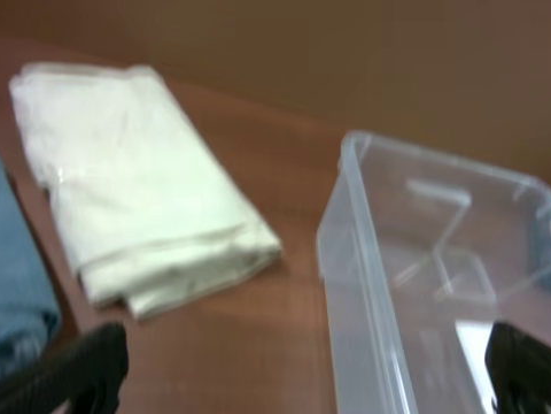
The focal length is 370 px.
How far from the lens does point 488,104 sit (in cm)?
58.3

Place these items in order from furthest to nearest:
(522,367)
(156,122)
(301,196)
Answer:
1. (301,196)
2. (156,122)
3. (522,367)

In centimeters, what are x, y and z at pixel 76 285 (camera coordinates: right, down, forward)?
(-17.2, 6.8, 33.9)

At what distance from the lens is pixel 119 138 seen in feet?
1.344

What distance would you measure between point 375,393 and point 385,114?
0.479 m

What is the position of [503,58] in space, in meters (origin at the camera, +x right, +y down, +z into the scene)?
(0.341, -0.223, 0.526)

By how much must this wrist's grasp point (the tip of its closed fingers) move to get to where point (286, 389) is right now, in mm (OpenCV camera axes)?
(2, 124, 227)

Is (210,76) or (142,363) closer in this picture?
(142,363)

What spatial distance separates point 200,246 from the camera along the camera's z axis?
34.9cm

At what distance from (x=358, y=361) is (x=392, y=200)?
0.205m

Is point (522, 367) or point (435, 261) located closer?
point (522, 367)

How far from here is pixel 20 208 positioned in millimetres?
344

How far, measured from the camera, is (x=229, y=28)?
52.8 centimetres

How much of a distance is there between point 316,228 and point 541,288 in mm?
268

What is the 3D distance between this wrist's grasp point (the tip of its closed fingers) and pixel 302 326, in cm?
28.5

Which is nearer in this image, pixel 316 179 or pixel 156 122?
pixel 156 122

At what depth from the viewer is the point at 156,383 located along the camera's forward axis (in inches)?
11.88

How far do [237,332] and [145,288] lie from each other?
0.297 ft

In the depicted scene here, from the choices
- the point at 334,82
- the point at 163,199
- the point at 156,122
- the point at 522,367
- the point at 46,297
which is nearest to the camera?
the point at 522,367

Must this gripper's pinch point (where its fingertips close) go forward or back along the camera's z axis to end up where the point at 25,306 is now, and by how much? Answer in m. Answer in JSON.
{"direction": "forward", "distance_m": 0.173}

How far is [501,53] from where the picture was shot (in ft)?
1.707

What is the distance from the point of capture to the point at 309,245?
44.0cm

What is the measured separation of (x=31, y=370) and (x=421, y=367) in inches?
14.71

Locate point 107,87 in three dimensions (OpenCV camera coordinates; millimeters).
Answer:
(-197, -141, 459)

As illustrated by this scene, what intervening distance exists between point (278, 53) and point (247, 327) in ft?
1.286

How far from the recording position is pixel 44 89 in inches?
16.74

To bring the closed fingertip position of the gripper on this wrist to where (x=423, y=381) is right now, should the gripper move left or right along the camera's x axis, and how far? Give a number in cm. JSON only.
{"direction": "right", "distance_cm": 13.8}
